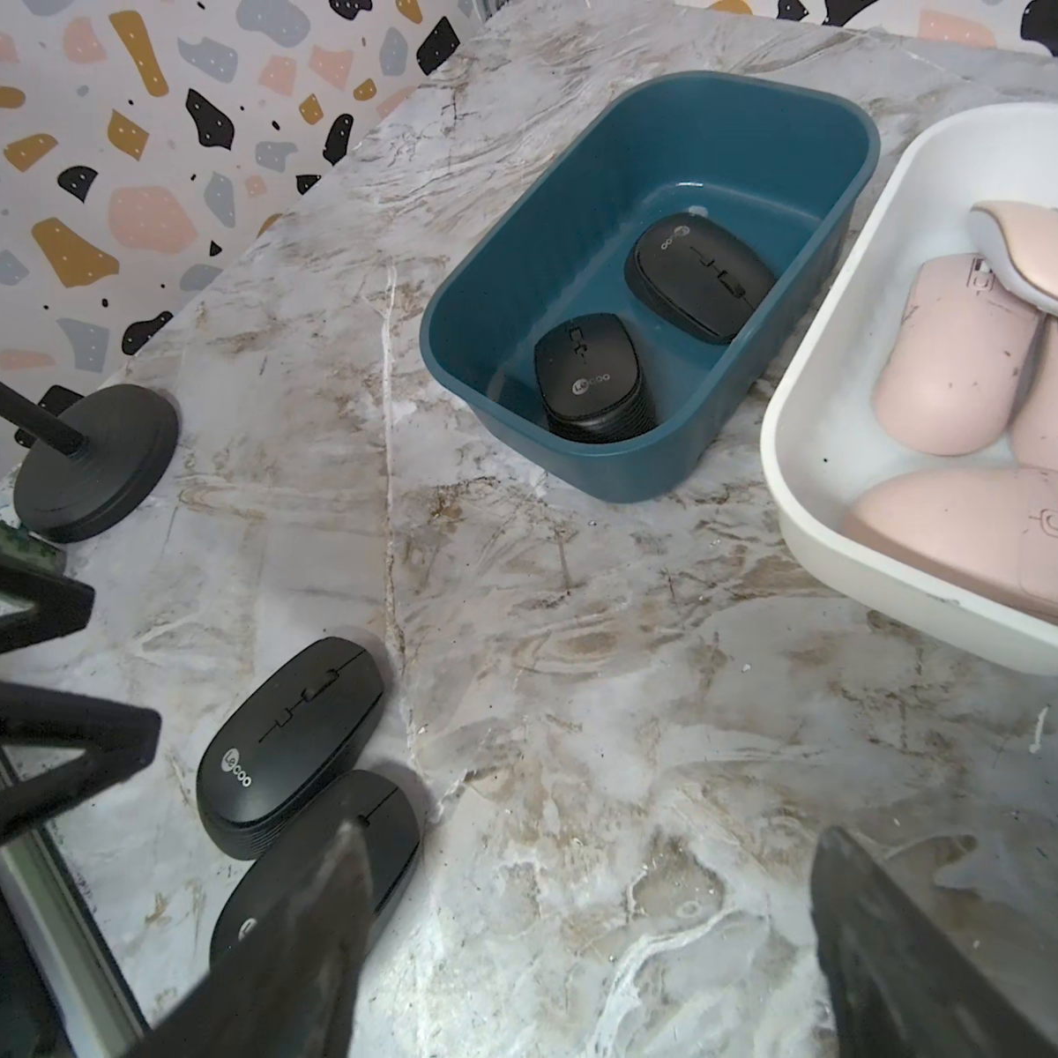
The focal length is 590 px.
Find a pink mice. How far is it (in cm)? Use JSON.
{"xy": [1031, 538], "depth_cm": 22.2}
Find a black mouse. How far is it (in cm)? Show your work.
Location: (296, 733)
Endpoints: (245, 701), (327, 785)
Span in pixels = √((327 − 245)² + (785 − 701)²) = 117 px
Real span ≈ 5.6 cm
Depth = focal length × real span / span in pixels = 590 × 5.6 / 117 = 28.2 cm
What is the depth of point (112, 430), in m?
0.405
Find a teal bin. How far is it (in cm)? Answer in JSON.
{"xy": [737, 148], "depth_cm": 36.9}
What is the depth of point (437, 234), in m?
0.449
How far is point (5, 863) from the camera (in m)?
0.299
